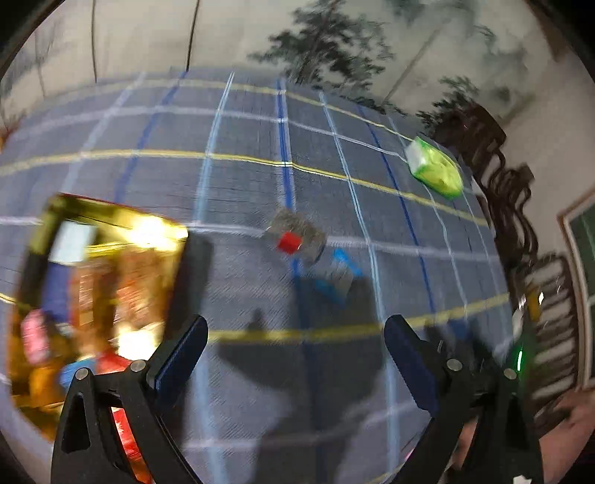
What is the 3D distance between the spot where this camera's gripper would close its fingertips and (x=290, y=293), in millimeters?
101

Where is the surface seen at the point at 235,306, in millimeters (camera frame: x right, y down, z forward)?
(-58, 50, 208)

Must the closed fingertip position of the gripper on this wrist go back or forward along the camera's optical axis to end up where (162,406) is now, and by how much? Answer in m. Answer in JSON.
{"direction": "back", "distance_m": 0.075}

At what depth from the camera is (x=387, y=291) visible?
27.2 cm

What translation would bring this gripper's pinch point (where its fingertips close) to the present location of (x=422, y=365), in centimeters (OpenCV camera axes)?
(4.7, 0.7, -6.3)

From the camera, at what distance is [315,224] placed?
10.82 inches

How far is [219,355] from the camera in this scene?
0.606 feet

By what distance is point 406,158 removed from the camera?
0.43 metres

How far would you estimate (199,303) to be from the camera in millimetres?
197

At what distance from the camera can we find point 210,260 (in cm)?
21.6

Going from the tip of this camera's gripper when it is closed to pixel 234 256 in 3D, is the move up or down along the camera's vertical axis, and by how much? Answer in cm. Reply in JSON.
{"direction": "up", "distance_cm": 3.1}

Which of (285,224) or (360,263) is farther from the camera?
(360,263)

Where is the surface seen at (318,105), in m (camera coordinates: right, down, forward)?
(0.046, -0.307, 0.405)

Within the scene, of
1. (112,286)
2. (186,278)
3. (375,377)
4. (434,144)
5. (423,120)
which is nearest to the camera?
(112,286)

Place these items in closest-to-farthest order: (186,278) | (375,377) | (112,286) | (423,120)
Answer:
(112,286) → (186,278) → (375,377) → (423,120)

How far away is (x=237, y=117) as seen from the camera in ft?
1.03

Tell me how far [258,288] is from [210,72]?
469 mm

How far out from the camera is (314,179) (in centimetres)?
30.6

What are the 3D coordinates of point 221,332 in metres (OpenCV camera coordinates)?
(-0.069, 0.073, 0.194)

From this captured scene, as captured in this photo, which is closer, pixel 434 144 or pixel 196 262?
pixel 196 262

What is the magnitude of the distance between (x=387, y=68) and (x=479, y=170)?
1.02 meters

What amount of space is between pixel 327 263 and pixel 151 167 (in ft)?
0.82

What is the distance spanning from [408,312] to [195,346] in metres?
0.27

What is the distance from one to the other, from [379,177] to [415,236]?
0.12 meters

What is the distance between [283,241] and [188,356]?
0.525 feet

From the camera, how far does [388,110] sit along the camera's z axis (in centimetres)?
101.0

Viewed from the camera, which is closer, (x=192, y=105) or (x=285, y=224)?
(x=285, y=224)
